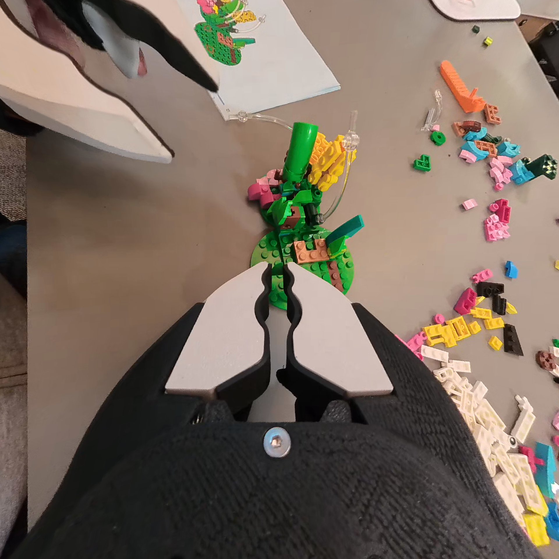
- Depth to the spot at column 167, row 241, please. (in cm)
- 16.1 cm
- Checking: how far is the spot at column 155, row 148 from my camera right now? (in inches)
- 4.1 in
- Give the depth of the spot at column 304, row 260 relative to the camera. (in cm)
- 16.4 cm
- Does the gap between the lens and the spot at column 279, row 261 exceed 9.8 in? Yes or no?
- No
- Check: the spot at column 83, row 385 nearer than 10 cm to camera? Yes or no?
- No
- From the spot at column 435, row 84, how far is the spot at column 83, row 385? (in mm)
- 423 mm
